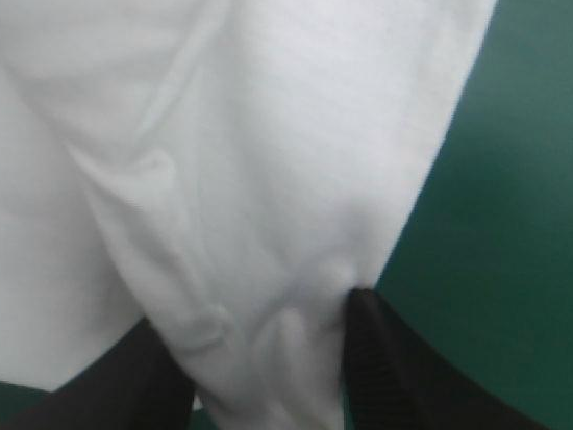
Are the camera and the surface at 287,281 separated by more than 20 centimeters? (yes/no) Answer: no
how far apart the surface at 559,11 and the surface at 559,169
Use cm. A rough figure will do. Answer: They're about 3 centimeters apart.
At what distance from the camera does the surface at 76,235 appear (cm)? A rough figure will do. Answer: Estimated at 11 centimeters.
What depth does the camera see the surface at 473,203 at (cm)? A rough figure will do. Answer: Its depth is about 11 centimeters.
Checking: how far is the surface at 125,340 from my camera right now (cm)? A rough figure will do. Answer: 9 centimeters or so.
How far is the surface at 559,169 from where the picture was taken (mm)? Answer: Looks like 103 millimeters.
